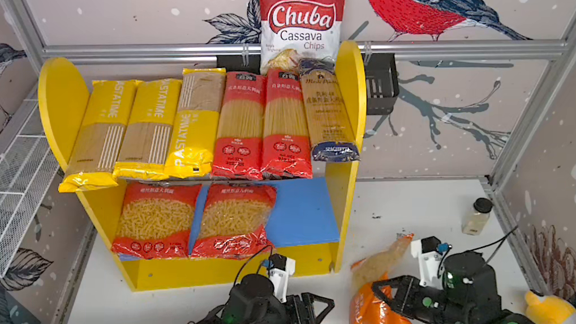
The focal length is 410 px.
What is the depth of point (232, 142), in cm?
69.0
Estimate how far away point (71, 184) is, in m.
0.65
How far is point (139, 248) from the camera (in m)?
0.88
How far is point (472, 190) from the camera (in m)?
1.22
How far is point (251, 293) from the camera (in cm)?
65.1
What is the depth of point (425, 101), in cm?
108.9
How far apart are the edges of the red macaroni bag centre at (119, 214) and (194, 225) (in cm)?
17.0
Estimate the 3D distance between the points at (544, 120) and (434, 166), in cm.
29.8
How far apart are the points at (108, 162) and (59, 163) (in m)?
0.08
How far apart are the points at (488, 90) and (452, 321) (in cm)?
69.4
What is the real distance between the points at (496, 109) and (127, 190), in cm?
97.1
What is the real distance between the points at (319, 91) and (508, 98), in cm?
60.1
